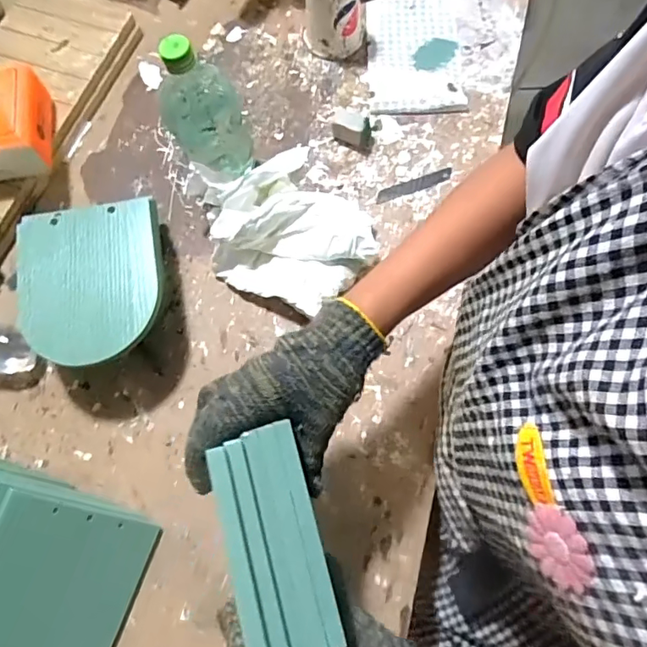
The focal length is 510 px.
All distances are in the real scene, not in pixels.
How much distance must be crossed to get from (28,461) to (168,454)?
0.16 meters

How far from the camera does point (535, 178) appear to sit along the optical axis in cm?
29.5

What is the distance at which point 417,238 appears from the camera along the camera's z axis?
1.350 ft

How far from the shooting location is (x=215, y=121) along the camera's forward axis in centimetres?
52.3

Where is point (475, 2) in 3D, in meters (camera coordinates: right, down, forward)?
(0.224, -0.474, 0.737)

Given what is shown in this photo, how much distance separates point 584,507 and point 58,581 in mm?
449

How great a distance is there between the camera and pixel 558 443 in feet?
0.86

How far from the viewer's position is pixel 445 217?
40.7 cm

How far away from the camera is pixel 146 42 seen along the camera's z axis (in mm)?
774

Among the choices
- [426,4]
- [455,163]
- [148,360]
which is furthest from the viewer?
[426,4]

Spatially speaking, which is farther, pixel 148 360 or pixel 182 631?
pixel 148 360

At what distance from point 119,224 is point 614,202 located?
48.0 centimetres

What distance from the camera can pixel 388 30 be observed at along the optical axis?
729mm

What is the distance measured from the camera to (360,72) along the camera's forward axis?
0.70 metres

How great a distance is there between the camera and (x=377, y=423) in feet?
1.80

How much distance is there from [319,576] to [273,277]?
0.32 m

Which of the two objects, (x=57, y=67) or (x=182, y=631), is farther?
(x=57, y=67)

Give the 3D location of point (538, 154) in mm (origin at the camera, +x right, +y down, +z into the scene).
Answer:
(122, -96, 290)

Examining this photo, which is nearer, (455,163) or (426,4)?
(455,163)

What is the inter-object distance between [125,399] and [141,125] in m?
0.40

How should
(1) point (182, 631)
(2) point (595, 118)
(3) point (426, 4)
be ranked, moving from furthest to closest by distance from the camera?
(3) point (426, 4) > (1) point (182, 631) > (2) point (595, 118)

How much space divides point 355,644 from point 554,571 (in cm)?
18.3

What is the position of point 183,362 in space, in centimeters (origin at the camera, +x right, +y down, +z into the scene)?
(-16.1, 4.3, 58.2)
